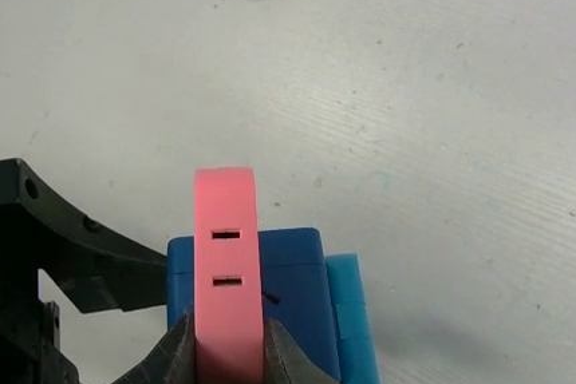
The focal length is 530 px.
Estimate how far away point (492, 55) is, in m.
0.28
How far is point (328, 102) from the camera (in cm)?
31.7
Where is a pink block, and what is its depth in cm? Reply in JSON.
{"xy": [229, 320], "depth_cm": 12.8}
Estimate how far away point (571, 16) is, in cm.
26.0
